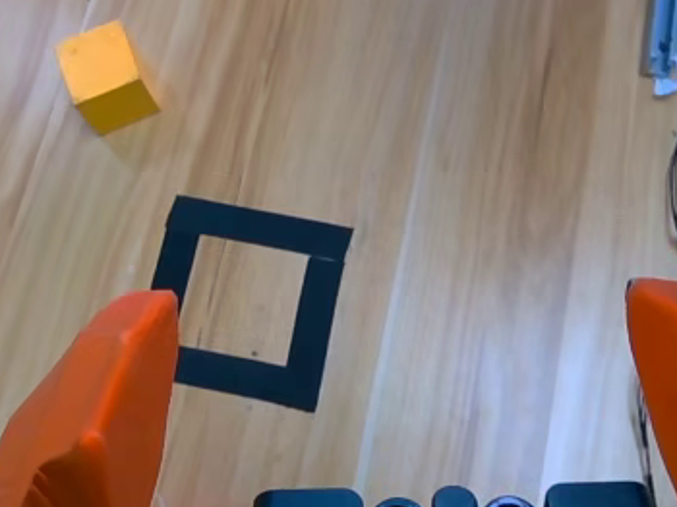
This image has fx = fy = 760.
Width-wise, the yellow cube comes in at 4.2 centimeters.
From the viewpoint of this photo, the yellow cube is 40.7 centimeters away.
